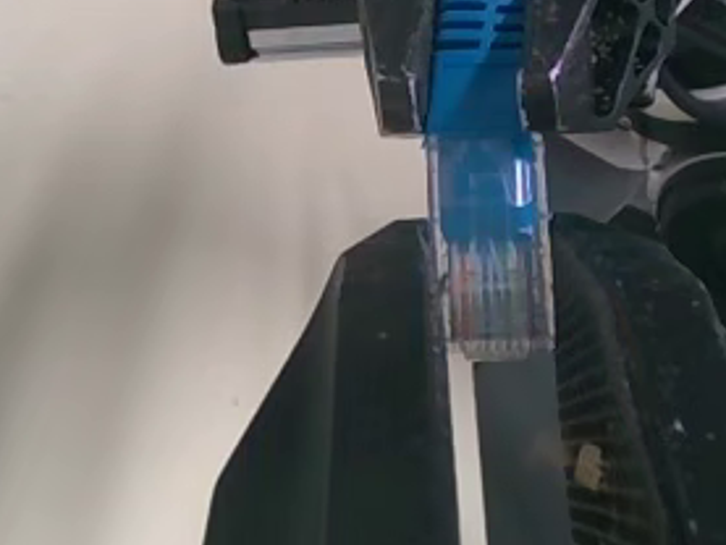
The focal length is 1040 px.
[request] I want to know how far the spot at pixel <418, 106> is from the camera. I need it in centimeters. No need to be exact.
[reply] Roughly 10 cm.
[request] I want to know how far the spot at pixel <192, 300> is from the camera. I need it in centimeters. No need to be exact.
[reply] Roughly 37 cm.
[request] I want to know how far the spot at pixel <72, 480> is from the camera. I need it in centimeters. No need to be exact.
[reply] Roughly 29 cm.
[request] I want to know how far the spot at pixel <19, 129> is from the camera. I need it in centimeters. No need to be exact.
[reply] Roughly 39 cm.
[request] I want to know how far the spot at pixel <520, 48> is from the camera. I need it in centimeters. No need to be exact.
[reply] Roughly 10 cm.
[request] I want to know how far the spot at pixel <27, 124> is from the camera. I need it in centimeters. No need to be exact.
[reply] Roughly 39 cm.
